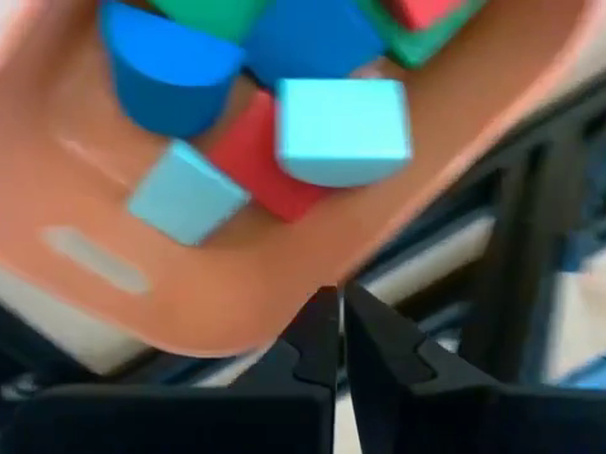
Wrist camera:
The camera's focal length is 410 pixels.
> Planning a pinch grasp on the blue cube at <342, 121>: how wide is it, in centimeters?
I'd put it at 3.8cm.
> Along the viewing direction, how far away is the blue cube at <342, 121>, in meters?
0.120m from the camera.
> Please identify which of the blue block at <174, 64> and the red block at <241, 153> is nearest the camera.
The blue block is closer to the camera.
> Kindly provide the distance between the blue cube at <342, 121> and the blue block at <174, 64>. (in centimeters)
Estimated: 5.0cm.
